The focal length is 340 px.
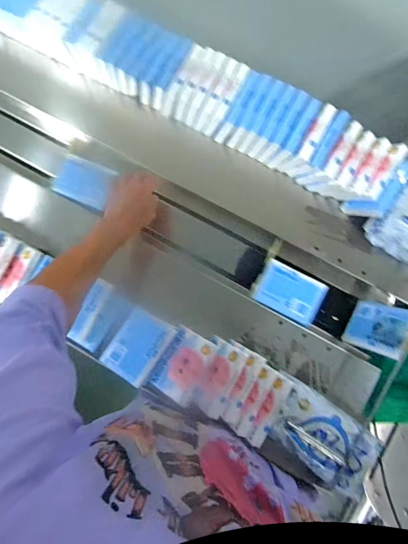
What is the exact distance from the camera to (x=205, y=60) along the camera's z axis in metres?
0.64

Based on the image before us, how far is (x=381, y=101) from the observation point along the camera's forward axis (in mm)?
1198

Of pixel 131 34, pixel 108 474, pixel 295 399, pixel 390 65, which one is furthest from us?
pixel 390 65

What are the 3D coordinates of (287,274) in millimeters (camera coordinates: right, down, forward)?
(159, 5, 643)

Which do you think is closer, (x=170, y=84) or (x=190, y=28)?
(x=170, y=84)

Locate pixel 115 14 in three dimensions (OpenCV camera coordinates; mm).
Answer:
(-174, -508, 663)

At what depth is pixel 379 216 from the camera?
0.60 metres

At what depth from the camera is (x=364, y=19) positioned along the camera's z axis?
3.731 feet

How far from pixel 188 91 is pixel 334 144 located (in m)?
0.29

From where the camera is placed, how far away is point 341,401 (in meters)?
0.61

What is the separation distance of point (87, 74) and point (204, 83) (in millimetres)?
275

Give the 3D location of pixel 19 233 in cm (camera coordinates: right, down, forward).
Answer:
(-38.9, -8.1, 71.0)

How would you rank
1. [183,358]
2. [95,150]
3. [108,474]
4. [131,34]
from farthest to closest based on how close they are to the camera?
[95,150] > [131,34] > [183,358] > [108,474]

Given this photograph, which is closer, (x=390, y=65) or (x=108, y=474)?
(x=108, y=474)

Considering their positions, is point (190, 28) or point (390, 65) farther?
point (190, 28)

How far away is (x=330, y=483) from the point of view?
508mm

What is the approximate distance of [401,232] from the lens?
1.937 feet

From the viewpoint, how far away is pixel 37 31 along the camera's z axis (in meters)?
0.70

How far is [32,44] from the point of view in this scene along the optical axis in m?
0.74

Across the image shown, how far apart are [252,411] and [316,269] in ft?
1.04

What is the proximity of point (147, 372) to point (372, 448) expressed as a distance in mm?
376

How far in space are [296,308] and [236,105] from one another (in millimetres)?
393

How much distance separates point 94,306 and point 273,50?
4.934 ft
